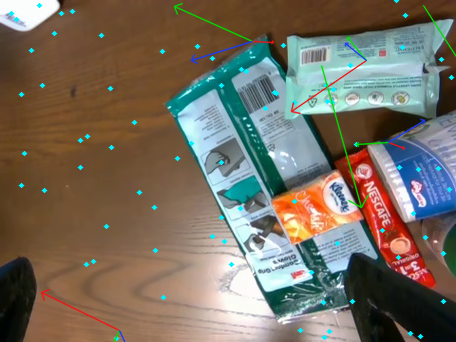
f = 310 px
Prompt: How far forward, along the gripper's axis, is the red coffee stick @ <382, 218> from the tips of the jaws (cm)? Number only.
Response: 19

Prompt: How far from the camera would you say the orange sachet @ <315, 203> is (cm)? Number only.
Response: 30

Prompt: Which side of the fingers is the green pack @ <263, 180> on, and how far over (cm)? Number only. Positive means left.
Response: -9

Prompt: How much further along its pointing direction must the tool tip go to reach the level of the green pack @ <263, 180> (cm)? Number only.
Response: 24

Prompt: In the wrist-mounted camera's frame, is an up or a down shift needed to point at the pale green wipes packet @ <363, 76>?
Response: up

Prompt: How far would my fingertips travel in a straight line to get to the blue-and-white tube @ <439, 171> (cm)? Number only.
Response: 24

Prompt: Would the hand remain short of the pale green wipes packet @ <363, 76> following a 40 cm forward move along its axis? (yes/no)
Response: no

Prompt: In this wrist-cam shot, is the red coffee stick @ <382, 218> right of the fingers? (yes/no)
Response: yes

